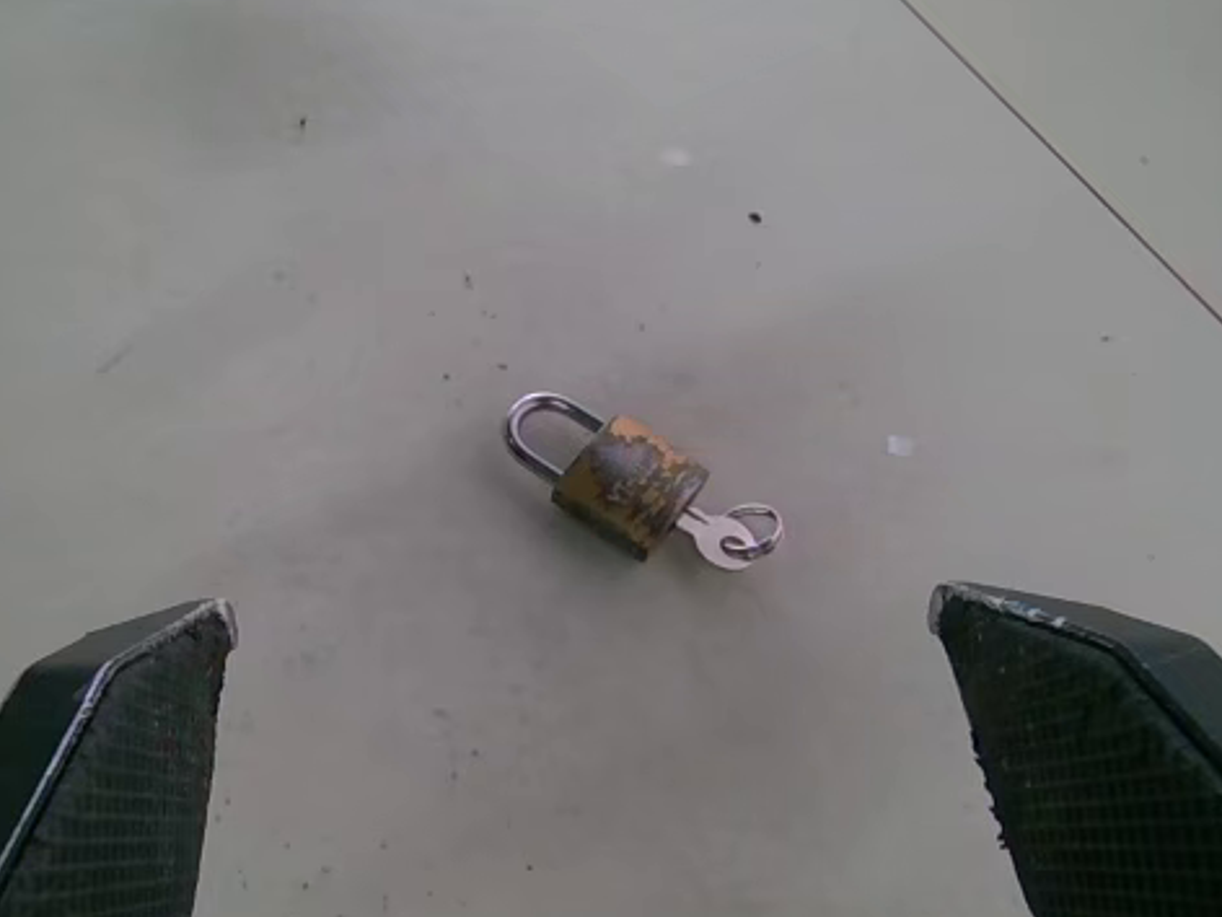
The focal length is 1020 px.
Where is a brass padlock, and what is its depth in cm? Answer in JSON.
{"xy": [630, 488], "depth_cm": 20.8}
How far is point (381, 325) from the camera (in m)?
0.234
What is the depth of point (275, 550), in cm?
20.6
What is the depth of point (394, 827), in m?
0.181
